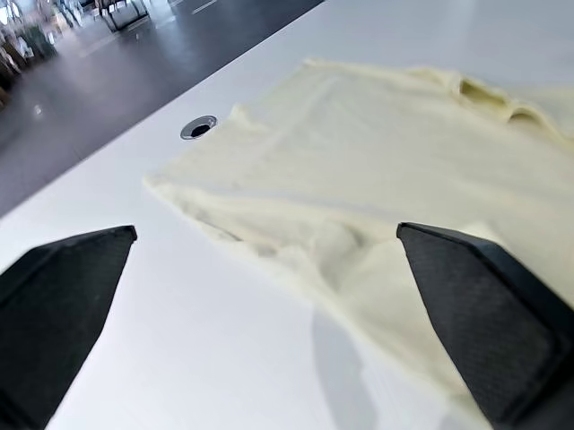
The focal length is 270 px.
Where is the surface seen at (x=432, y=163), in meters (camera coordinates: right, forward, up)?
(0.134, 0.248, 0.058)

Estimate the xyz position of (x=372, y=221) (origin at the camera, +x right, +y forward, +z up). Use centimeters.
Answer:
(7.3, 22.7, 0.5)

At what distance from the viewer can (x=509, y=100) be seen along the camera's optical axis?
0.267 meters

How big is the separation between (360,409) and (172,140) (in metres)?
0.454

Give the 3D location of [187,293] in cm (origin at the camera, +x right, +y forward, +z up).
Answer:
(-8.7, 24.1, -5.9)

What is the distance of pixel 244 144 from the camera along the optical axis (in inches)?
14.99

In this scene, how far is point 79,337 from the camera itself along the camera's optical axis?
7.1 cm

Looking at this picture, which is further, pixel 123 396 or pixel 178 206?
pixel 178 206

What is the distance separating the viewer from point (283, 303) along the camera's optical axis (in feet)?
0.671

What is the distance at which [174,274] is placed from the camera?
262 mm

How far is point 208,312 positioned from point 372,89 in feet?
1.136

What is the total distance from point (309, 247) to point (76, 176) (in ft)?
1.522

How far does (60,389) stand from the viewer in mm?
63

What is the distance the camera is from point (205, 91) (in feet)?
1.777

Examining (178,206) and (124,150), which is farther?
(124,150)

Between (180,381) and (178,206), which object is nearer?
(180,381)

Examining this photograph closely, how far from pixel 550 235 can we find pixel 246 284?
216mm

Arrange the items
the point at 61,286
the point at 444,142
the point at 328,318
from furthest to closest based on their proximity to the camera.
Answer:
1. the point at 444,142
2. the point at 328,318
3. the point at 61,286

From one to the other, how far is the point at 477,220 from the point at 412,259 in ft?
0.482

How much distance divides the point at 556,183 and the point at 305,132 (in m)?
0.250

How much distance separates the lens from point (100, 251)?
0.266 ft

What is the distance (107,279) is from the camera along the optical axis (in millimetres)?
84

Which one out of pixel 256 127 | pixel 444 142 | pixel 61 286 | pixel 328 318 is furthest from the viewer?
pixel 256 127
